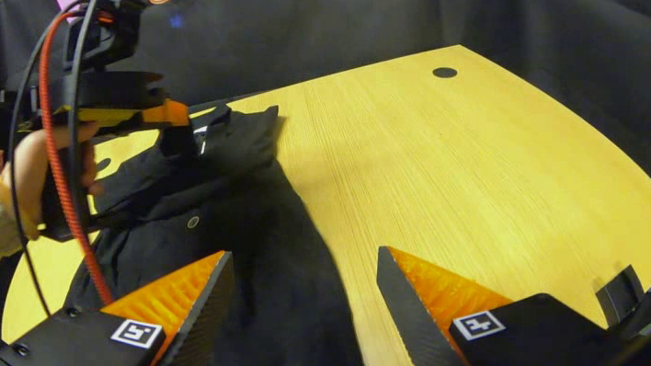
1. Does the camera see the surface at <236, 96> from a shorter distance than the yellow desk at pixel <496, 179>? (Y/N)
N
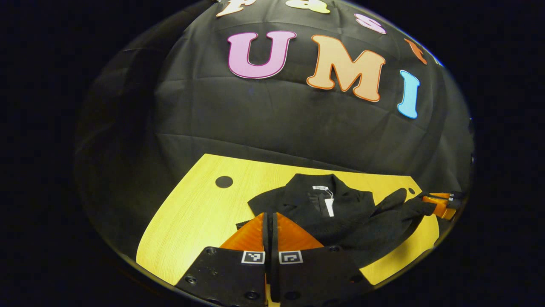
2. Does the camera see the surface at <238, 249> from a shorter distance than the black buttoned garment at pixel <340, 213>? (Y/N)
Y
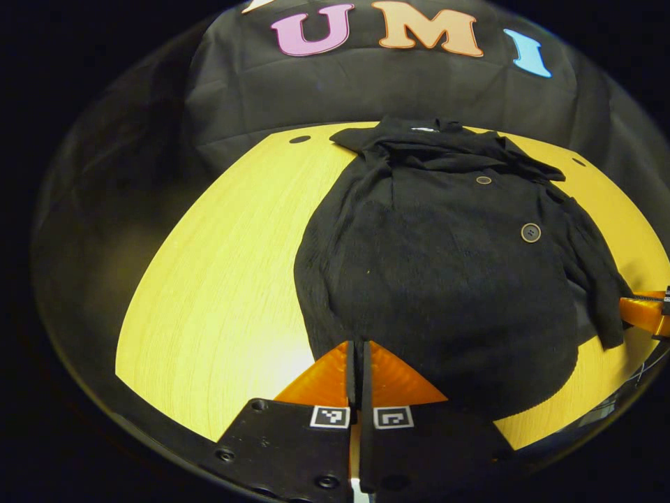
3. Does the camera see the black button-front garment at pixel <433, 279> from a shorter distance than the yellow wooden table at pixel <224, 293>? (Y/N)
Y
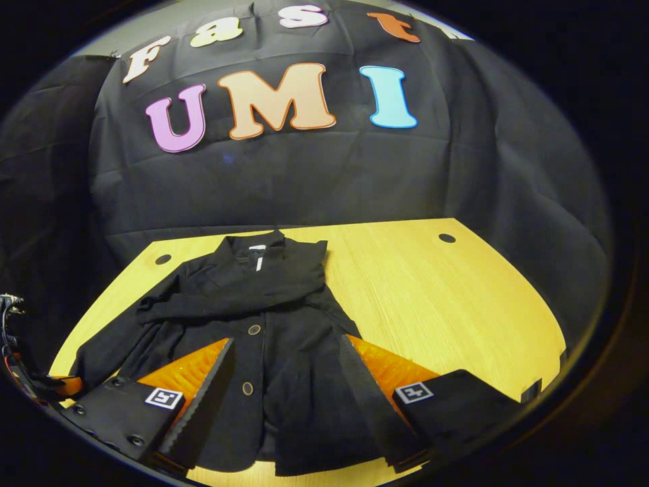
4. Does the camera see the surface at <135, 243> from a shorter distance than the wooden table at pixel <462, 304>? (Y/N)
N
